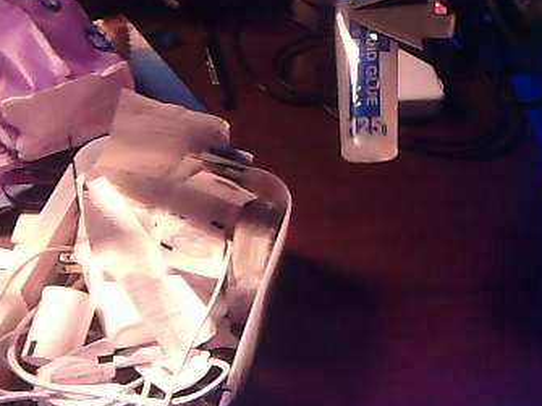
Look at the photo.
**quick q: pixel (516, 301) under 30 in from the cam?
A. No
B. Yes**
B

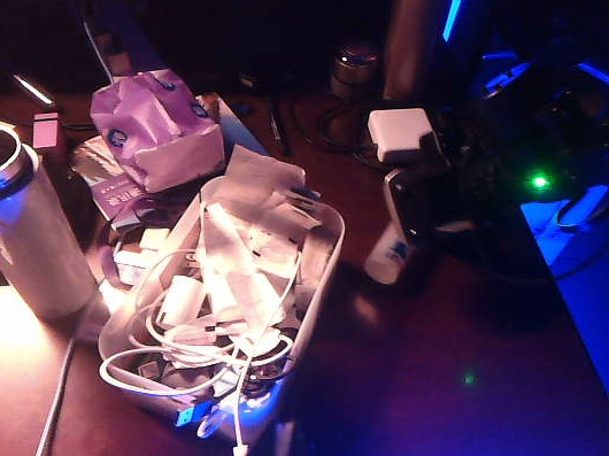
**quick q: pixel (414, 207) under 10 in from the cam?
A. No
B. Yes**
A

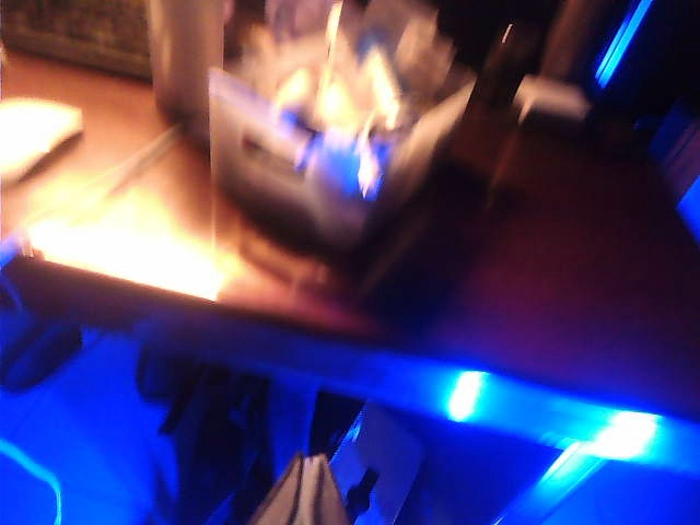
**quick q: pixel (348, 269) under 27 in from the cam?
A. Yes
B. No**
A

